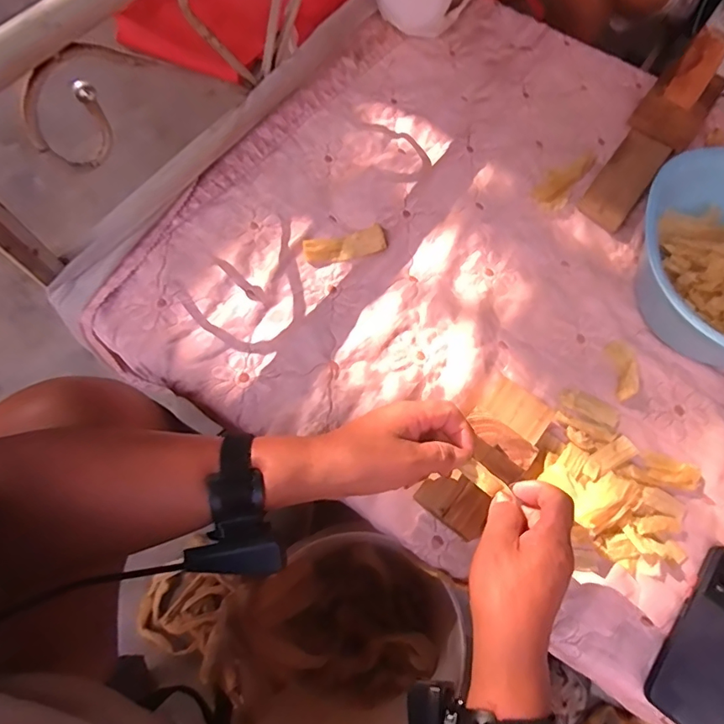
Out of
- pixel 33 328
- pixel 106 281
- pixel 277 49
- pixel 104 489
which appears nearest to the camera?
pixel 104 489

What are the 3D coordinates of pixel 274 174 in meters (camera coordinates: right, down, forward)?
(-0.112, -0.247, 0.658)

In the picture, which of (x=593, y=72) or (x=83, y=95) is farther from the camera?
(x=593, y=72)

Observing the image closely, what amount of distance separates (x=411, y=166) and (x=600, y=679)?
623mm

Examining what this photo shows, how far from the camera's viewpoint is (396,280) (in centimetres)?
58.2

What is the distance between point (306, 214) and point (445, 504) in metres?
0.392

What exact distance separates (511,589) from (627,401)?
0.970 ft

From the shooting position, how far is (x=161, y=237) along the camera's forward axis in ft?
2.041

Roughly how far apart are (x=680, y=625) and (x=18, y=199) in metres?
1.455

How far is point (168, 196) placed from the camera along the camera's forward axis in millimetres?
628

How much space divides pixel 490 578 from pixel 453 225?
43.2 centimetres

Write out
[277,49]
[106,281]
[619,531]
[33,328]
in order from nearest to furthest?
[619,531] < [106,281] < [277,49] < [33,328]

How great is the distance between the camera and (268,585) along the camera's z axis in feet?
1.884

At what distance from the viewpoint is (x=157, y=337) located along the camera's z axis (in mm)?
566

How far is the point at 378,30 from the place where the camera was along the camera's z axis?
2.474 ft

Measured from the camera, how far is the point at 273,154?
67.4 cm

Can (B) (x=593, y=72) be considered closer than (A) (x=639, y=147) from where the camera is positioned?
No

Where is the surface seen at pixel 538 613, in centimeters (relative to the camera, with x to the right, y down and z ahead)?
(12.2, 17.3, 31.6)

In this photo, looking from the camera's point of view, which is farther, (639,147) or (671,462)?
(639,147)

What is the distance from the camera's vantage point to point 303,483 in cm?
35.7

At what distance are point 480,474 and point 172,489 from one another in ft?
0.780

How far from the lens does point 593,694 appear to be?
703mm

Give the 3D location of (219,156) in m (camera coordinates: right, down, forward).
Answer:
(-0.181, -0.267, 0.658)
